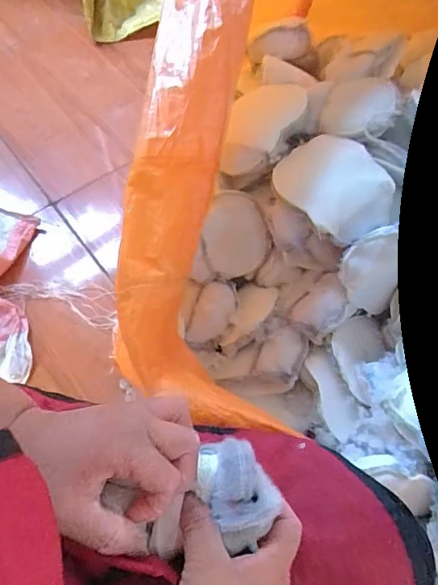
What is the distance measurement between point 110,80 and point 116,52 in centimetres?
7.3

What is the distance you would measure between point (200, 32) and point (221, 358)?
47.7 centimetres

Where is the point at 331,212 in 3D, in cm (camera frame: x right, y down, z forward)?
(16.1, -11.5, 65.0)

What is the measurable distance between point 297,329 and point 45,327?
19.11 inches

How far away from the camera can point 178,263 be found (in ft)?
1.936

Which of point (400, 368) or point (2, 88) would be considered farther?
point (2, 88)

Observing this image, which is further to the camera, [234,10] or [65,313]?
[65,313]

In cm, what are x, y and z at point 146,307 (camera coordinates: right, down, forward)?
(-8.8, 1.8, 54.7)

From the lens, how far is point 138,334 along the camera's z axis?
537mm

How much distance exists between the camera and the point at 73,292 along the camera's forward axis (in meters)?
0.910

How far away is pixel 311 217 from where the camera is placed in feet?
2.150

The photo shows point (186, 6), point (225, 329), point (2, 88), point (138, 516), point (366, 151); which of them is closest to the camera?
point (138, 516)

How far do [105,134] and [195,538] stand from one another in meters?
1.042

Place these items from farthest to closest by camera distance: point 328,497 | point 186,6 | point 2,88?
point 2,88 > point 186,6 > point 328,497

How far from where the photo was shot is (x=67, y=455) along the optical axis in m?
0.279

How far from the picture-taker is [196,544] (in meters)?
0.289

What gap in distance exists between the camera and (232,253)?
0.762 m

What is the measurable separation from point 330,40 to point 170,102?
21.27 inches

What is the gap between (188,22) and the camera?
588mm

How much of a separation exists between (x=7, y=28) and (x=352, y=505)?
1.538 meters

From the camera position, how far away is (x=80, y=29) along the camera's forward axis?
1327 millimetres

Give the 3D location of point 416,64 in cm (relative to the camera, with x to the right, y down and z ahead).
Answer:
(37.6, -43.4, 86.2)
